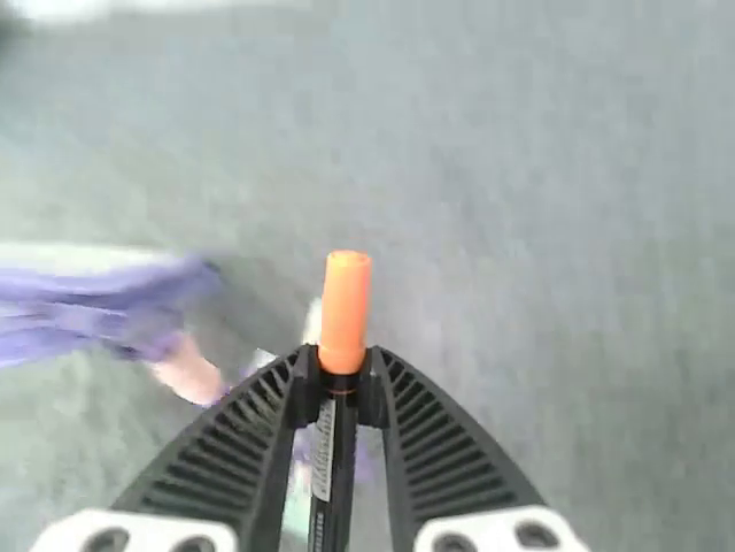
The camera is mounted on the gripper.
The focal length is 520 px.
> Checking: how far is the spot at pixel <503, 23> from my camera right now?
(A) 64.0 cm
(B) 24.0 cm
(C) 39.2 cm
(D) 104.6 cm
(C)
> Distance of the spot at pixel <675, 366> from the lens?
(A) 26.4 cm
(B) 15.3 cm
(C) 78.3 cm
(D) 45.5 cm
(A)
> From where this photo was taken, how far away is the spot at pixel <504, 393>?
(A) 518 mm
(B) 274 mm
(B)
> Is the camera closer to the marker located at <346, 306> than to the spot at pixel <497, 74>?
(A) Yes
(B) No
(A)
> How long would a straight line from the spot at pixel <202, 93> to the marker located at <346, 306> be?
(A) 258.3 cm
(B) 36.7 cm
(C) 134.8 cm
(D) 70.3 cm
(B)
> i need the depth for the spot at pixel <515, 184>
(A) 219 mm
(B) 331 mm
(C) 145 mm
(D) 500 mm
(B)
